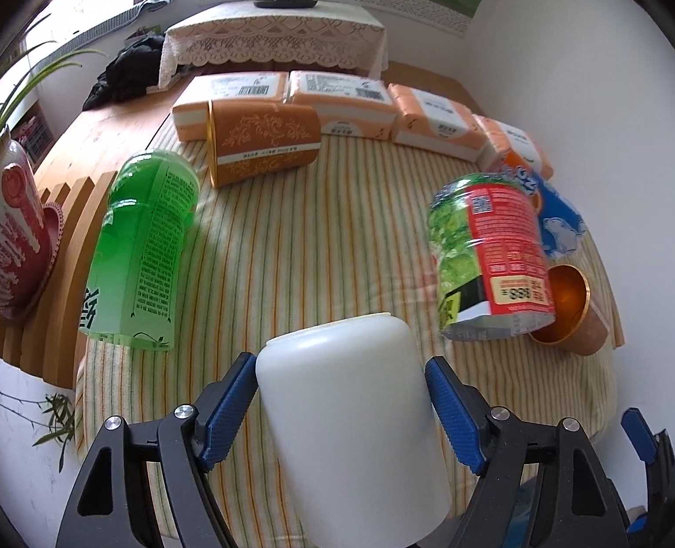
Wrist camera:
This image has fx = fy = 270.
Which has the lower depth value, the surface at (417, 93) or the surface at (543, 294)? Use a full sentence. Of the surface at (417, 93) and the surface at (543, 294), the lower depth value goes to the surface at (543, 294).
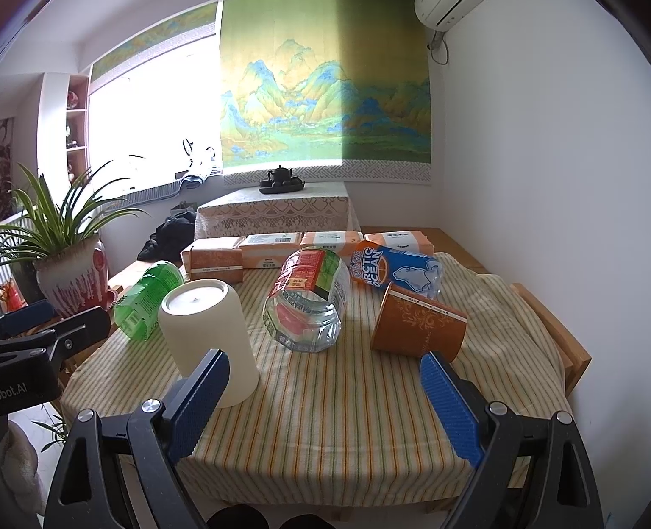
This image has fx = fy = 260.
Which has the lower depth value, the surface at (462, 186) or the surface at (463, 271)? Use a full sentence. Of the surface at (462, 186) and the surface at (463, 271), the lower depth value goes to the surface at (463, 271).
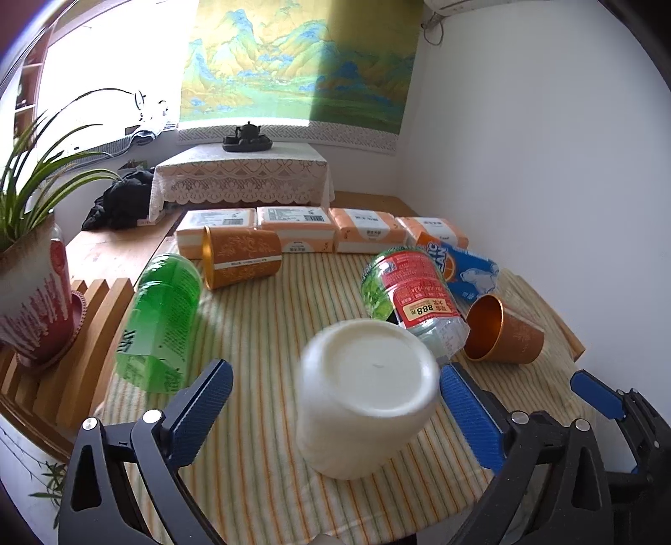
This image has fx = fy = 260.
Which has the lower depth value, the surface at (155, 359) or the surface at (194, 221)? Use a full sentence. Of the surface at (155, 359) and the surface at (194, 221), the lower depth value goes to the surface at (155, 359).
